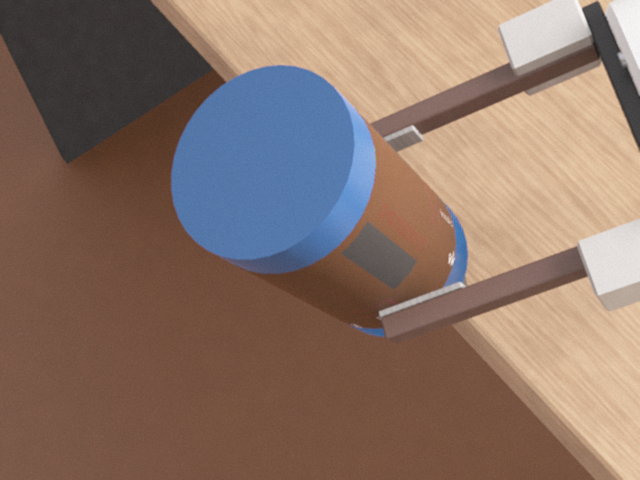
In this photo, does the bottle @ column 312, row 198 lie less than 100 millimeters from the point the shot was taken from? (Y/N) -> N
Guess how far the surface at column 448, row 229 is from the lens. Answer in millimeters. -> 318
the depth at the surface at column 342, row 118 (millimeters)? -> 251
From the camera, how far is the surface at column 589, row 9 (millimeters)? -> 303
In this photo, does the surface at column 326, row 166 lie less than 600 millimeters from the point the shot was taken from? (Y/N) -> Y
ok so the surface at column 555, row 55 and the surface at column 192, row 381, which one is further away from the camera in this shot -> surface at column 192, row 381
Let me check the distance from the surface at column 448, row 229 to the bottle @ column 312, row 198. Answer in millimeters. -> 84
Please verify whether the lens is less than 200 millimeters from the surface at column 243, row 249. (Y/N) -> N
